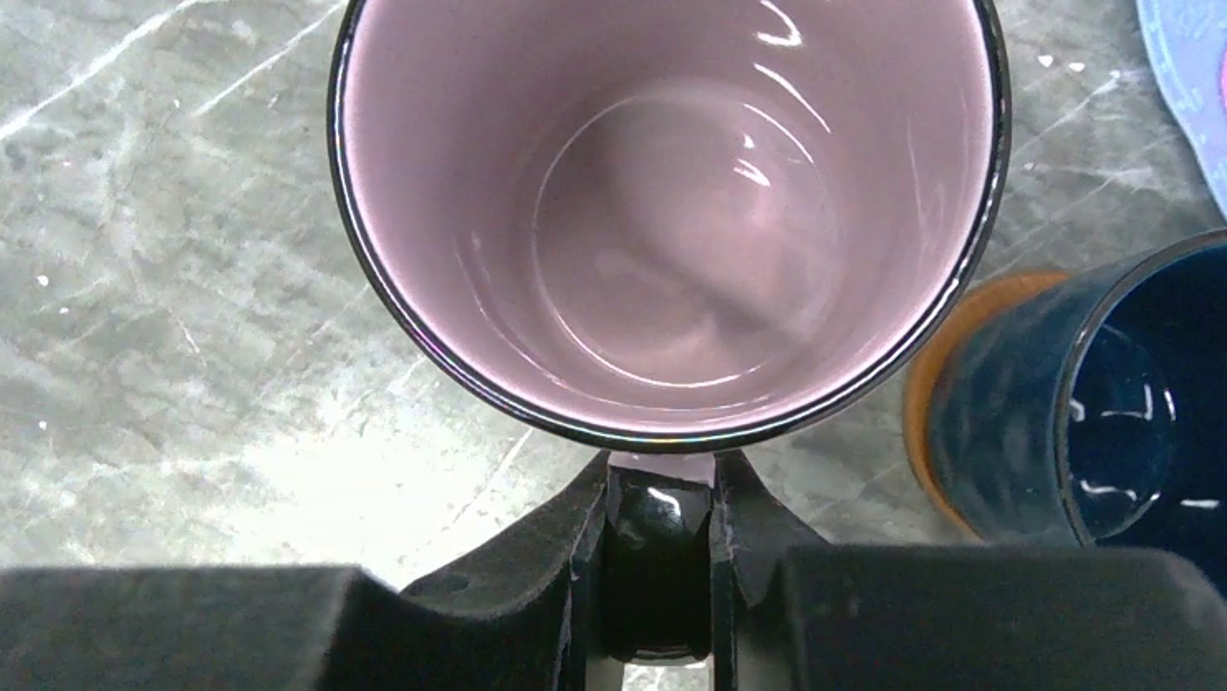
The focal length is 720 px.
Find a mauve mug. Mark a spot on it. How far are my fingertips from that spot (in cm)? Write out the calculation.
Where the fingertips would meet: pixel (674, 450), depth ≈ 14.9 cm
Mauve mug: pixel (671, 156), depth ≈ 14.9 cm
Ahead = object depth − fingertip depth = 14.9 − 14.9 = 0.0 cm
Right of the fingertips ≈ -0.1 cm
Down from the fingertips ≈ -6.1 cm
Total distance = √(ahead² + right² + down²) = √(0.0² + (-0.1)² + (-6.1)²) = 6.1 cm
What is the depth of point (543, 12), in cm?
12.1
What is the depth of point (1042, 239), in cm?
23.5
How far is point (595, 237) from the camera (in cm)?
15.0
